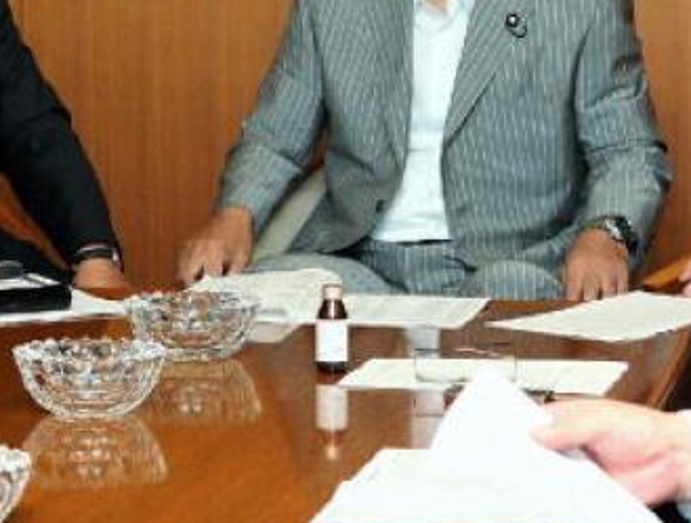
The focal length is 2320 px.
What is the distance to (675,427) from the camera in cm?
285

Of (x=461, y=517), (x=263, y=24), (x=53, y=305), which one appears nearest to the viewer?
(x=461, y=517)

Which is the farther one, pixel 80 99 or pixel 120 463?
pixel 80 99

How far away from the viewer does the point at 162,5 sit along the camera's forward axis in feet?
21.4

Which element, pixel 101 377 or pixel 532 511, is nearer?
pixel 532 511

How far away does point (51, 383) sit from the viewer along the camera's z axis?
309cm

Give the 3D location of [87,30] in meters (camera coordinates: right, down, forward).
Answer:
(-0.73, -0.65, 6.57)

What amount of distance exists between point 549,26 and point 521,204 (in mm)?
416

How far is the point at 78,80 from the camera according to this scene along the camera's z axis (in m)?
6.60

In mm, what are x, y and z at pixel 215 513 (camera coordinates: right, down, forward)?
(-145, 281, 2599)

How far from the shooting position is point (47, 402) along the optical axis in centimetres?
312

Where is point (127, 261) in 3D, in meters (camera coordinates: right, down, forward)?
(-0.63, 0.00, 6.69)

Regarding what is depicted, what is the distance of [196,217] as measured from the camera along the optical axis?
6.63 meters

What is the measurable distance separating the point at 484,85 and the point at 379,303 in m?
1.26

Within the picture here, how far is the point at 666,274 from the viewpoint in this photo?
4.78 metres

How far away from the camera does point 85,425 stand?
3.09 m

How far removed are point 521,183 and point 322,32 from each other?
1.95 feet

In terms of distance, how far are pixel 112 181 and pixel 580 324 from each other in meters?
2.93

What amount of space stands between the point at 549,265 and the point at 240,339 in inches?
68.4

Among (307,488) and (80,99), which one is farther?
(80,99)

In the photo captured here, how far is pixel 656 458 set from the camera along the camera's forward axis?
9.29ft

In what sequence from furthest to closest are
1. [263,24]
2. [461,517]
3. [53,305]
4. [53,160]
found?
[263,24] > [53,160] > [53,305] > [461,517]

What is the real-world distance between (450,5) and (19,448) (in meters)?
2.71
